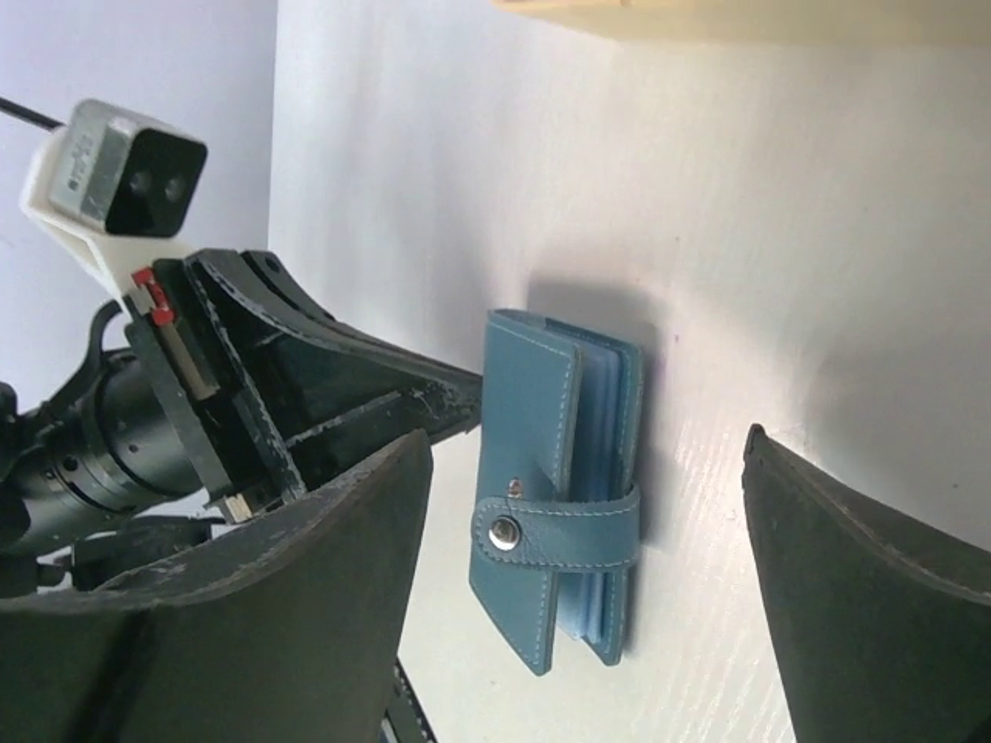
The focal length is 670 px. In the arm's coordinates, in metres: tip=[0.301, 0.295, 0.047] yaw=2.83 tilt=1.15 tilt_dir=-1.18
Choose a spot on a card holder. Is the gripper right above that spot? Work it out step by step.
Card holder: pixel (556, 525)
Spot straight below the gripper: (718, 426)
Offset right in the image ≈ -0.033 m
Offset up in the image ≈ -0.031 m
Image right, in the arm's axes = (cos(yaw), sin(yaw)) = (cos(2.83), sin(2.83)) = (-0.952, 0.307)
Image up, in the arm's axes = (-sin(yaw), cos(yaw)) = (-0.307, -0.952)
Move = offset right * image right + offset up * image up = -0.033 * (-0.952, 0.307) + (-0.031) * (-0.307, -0.952) = (0.041, 0.019) m
Goal = tip + move = (0.301, 0.295) + (0.041, 0.019) = (0.342, 0.314) m
Distance to move = sqrt(0.041^2 + 0.019^2) = 0.045 m
Lined up (within 0.02 m)? 0.045 >= 0.02, so no
